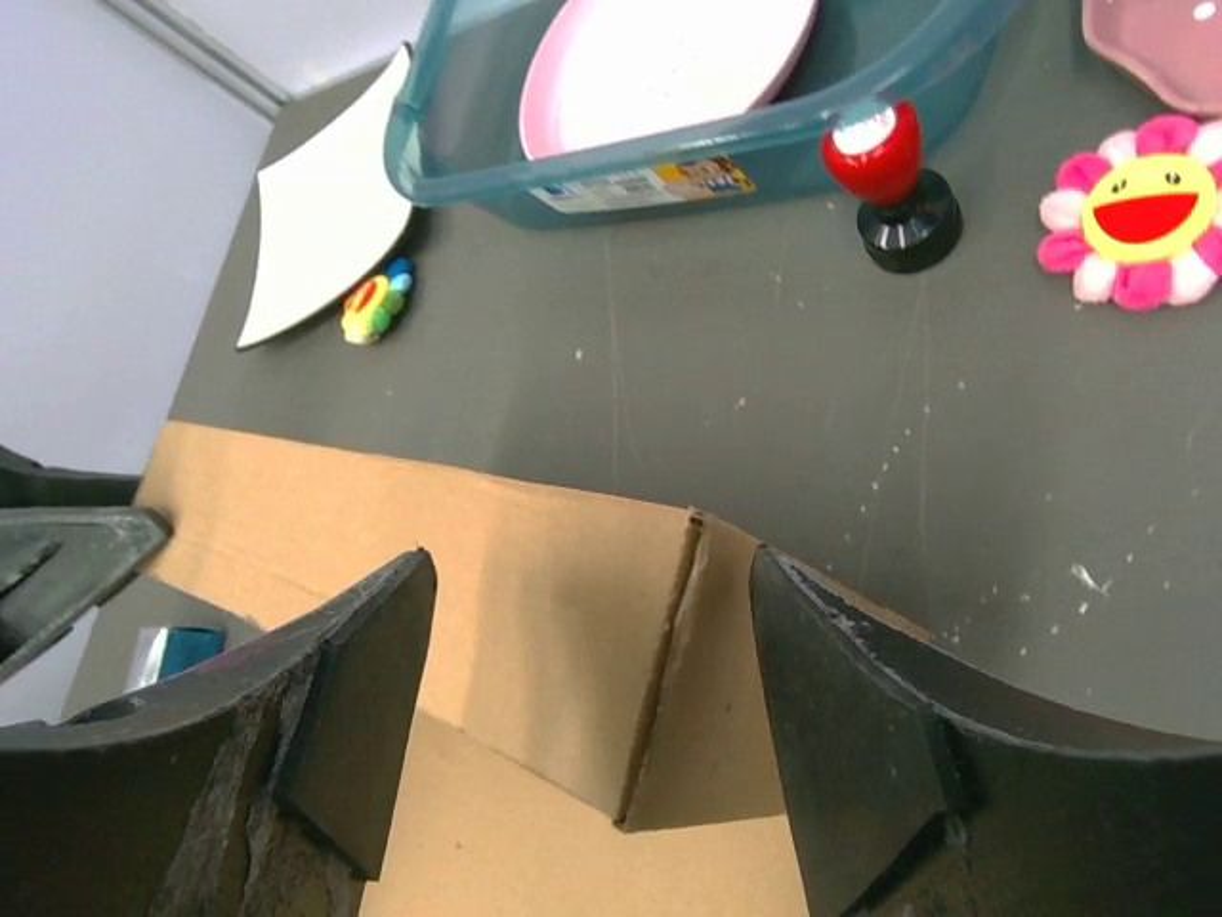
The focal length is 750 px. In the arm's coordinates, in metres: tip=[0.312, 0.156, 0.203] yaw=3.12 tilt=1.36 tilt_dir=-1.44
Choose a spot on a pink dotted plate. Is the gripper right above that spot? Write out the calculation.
Pink dotted plate: pixel (621, 67)
Going straight down, the gripper lands at: (607, 573)
Error right in the picture ≈ -0.089 m
Error up in the picture ≈ 0.380 m
Picture right, in the arm's axes = (cos(yaw), sin(yaw)) = (cos(3.12), sin(3.12)) = (-1.000, 0.022)
Picture up, in the arm's axes = (-sin(yaw), cos(yaw)) = (-0.022, -1.000)
Move = error right × picture right + error up × picture up = -0.089 × (-1.000, 0.022) + 0.380 × (-0.022, -1.000) = (0.081, -0.382) m
Target = tip + move = (0.312, 0.156) + (0.081, -0.382) = (0.393, -0.226) m
Distance to move = √(0.081² + (-0.382)²) = 0.390 m
Lined up (within 0.02 m)? 0.390 ≥ 0.02, so no
